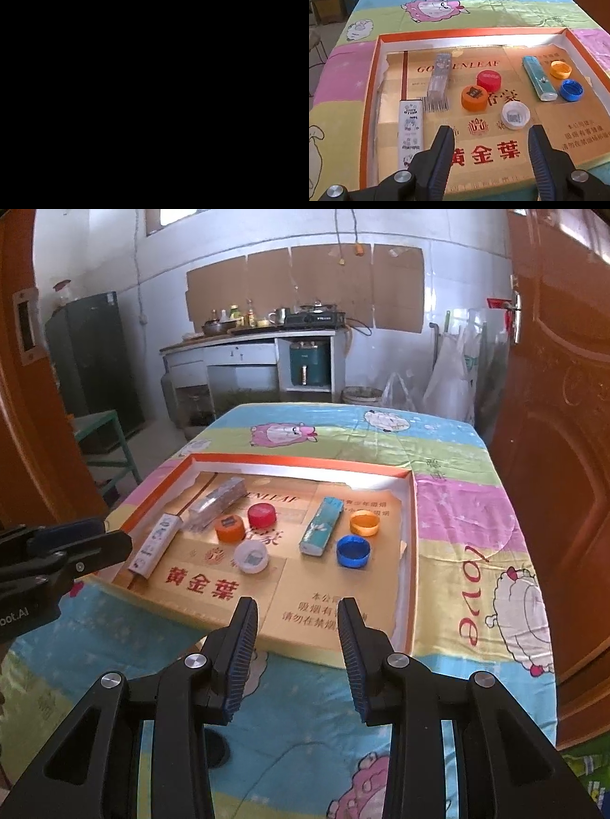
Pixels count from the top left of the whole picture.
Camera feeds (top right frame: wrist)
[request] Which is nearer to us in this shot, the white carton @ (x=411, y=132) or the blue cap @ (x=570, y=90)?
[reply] the white carton
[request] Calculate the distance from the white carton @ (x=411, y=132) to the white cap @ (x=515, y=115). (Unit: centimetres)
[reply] 11.0 centimetres
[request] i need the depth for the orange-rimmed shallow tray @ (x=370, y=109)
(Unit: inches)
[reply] 8.6 inches
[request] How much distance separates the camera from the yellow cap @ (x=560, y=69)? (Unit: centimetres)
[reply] 32.3 centimetres
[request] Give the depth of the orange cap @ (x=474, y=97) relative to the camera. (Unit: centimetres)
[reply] 25.4 centimetres
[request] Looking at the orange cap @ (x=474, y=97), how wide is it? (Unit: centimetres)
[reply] 3.0 centimetres
